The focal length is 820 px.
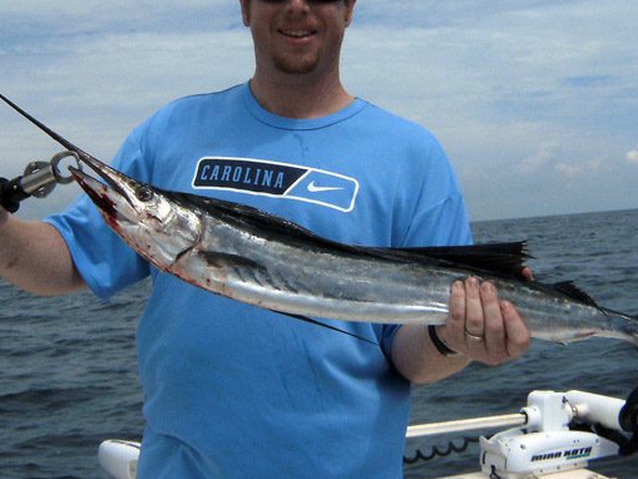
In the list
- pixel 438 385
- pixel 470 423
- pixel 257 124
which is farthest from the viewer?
pixel 438 385

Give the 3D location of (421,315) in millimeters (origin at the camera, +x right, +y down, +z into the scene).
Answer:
(312, 230, 2470)

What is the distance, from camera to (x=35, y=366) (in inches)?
600

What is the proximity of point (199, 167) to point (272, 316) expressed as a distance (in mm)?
576

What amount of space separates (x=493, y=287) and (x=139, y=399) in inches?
395

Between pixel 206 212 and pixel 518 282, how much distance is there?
1026 mm

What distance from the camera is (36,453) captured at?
965 cm

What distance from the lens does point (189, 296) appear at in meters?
2.60

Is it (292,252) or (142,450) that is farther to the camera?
(142,450)

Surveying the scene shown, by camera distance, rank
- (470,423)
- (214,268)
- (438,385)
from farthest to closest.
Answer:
(438,385) > (470,423) > (214,268)

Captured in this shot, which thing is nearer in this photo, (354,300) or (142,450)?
(354,300)

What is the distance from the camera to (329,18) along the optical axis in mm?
2666

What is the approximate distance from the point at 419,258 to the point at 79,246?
1126 mm

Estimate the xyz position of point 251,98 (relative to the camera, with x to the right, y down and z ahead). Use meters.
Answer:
(-0.24, -0.49, 2.86)

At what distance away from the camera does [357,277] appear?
2431 millimetres

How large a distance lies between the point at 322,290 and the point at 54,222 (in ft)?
3.16

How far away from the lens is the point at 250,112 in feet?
9.23

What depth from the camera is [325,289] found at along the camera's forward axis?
2390 millimetres

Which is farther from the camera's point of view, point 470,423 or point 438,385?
point 438,385

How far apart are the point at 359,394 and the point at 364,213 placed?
57 centimetres

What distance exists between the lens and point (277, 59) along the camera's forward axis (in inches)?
107

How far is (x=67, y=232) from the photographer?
2.71 meters

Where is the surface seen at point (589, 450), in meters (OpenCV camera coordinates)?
(1.91, 1.49, 5.71)
